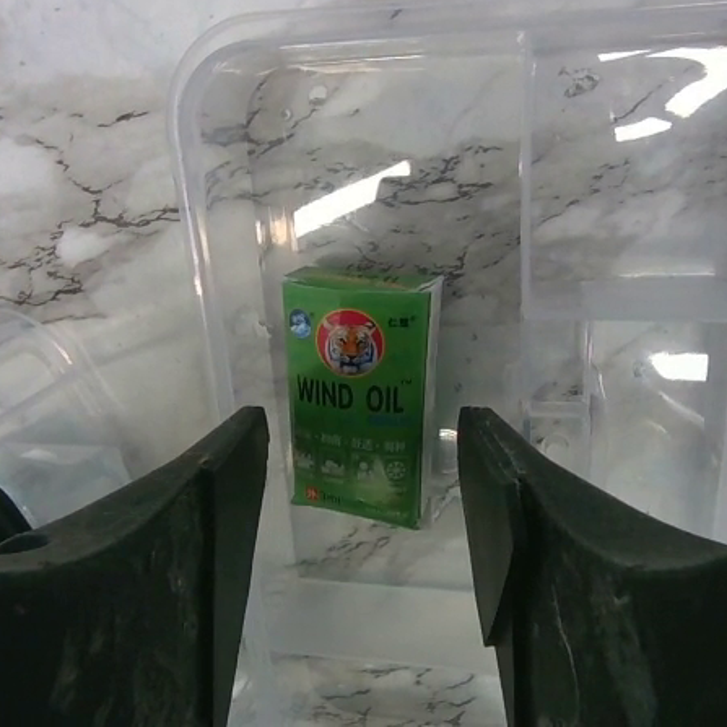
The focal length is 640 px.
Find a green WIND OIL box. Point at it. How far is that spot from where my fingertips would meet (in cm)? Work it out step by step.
Where the fingertips would meet: pixel (362, 418), depth ≈ 14.9 cm
Green WIND OIL box: pixel (361, 329), depth ≈ 13.2 cm
Forward = object depth − fingertip depth = 13.2 − 14.9 = -1.7 cm
Right of the fingertips ≈ 0.1 cm
Down from the fingertips ≈ -2.0 cm
Distance = √(forward² + right² + down²) = √((-1.7)² + 0.1² + (-2.0)²) = 2.6 cm
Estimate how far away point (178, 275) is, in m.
0.166
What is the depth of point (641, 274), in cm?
14.5
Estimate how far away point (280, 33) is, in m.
0.143
